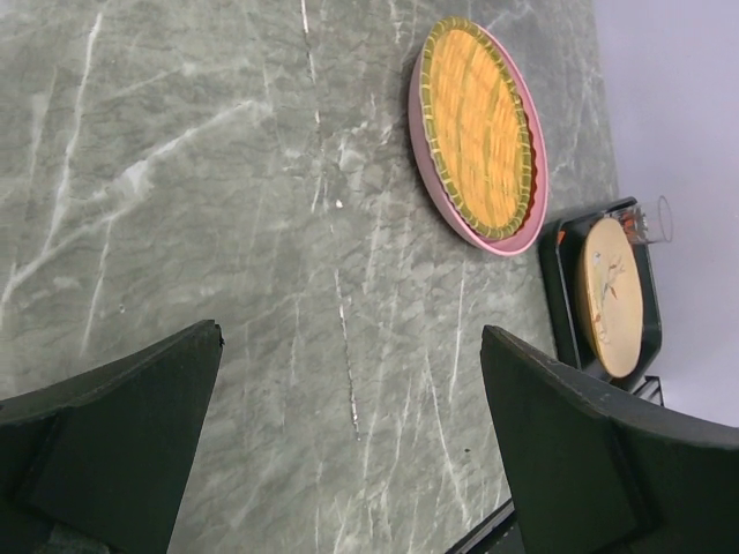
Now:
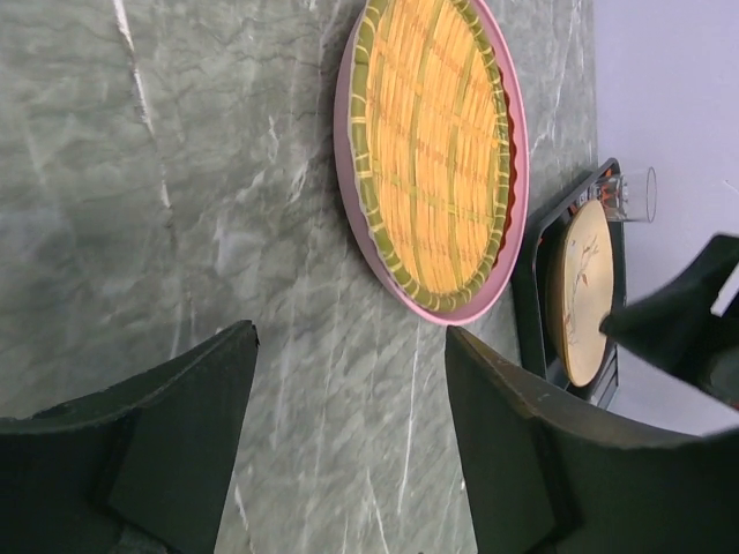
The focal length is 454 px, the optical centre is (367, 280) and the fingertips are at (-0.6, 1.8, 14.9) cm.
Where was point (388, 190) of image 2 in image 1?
[442, 142]
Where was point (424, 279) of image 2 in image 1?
[467, 205]
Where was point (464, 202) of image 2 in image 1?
[496, 178]
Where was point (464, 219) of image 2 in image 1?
[497, 189]
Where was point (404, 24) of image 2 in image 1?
[452, 51]
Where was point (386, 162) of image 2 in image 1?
[441, 125]
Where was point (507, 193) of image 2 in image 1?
[530, 181]
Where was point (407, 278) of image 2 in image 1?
[454, 192]
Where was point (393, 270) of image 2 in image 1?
[445, 182]
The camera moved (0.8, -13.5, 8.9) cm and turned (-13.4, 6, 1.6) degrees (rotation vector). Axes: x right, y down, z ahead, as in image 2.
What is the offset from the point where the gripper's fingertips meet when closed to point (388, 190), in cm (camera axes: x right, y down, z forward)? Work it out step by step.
Same point in image 1: (442, 142)
Lens distortion: small
Without the rotation = (442, 142) rotated by (13.4, -6, -1.6) degrees = (393, 16)
Parallax in y = 16 - 190 = -174 px
Pixels from centre = 16 - 280 = -264 px
Depth = (focal length * move down - pixels from centre * move ahead) / parallax = (454 * (-13.5) - (-264) * 8.9) / (-174) = (-6129 - (-2349.6)) / (-174) = -3779.4 / (-174) = 21.7 cm
Right of the camera = (x - centre x) * depth / focal length = (388 - 367) * 21.7 / 454 = 1.0 cm
Down from the camera = (y - centre y) * depth / focal length = (190 - 280) * 21.7 / 454 = -4.3 cm
Offset = (right, down, depth) - fingertips = (1.0, -4.3, 21.7) - (-0.6, 1.8, 14.9) = (1.6, -6.1, 6.8) cm
Between the fingers? no
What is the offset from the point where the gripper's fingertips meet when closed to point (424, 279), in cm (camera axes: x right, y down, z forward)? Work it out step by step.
Same point in image 1: (467, 205)
Lens distortion: small
Without the rotation = (467, 205) rotated by (13.4, -6, -1.6) degrees = (419, 89)
Parallax in y = 89 - 279 = -190 px
Pixels from centre = 89 - 280 = -191 px
Depth = (focal length * move down - pixels from centre * move ahead) / parallax = (454 * (-13.5) - (-191) * 8.9) / (-190) = (-6129 - (-1699.9)) / (-190) = -4429.1 / (-190) = 23.3 cm
Right of the camera = (x - centre x) * depth / focal length = (424 - 367) * 23.3 / 454 = 2.9 cm
Down from the camera = (y - centre y) * depth / focal length = (279 - 280) * 23.3 / 454 = -0.1 cm
Offset = (right, down, depth) - fingertips = (2.9, -0.1, 23.3) - (-0.6, 1.8, 14.9) = (3.5, -1.9, 8.4) cm
Between the fingers? no
